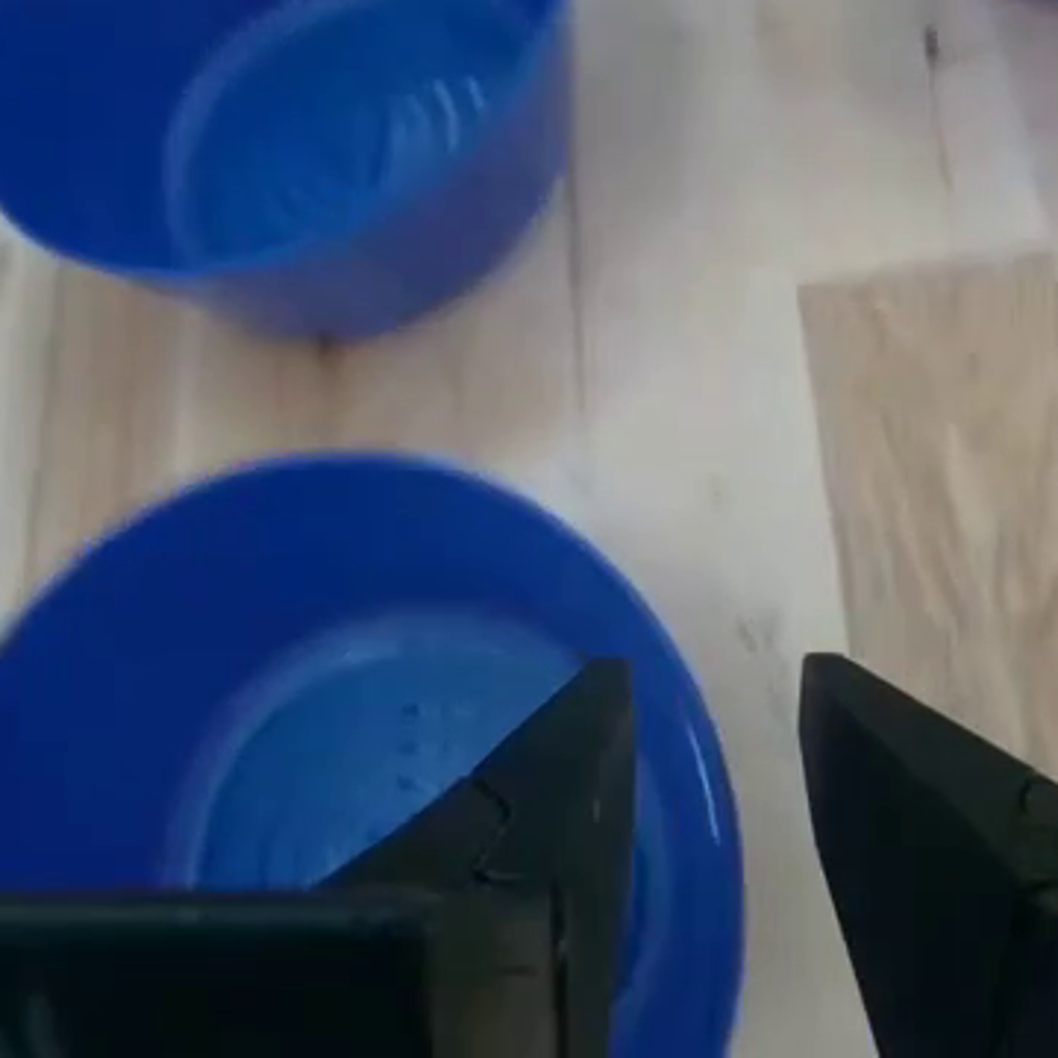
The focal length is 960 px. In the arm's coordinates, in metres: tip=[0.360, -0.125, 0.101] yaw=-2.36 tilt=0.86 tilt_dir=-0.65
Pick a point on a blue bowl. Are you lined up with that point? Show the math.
Blue bowl: at (283, 157)
Where the gripper would land if lowered straight down: (756, 817)
Gap right in the picture ≈ -0.100 m
Gap up in the picture ≈ 0.148 m
Picture right, in the arm's axes = (cos(yaw), sin(yaw)) = (cos(-2.36), sin(-2.36)) = (-0.710, -0.704)
Picture up, in the arm's axes = (-sin(yaw), cos(yaw)) = (0.704, -0.710)
Move = gap right * picture right + gap up * picture up = -0.100 * (-0.710, -0.704) + 0.148 * (0.704, -0.710) = (0.175, -0.035) m
Target = tip + move = (0.360, -0.125) + (0.175, -0.035) = (0.535, -0.160) m
Distance to move = sqrt(0.175^2 + (-0.035)^2) = 0.178 m
Lined up (within 0.02 m)? 0.178 >= 0.02, so no
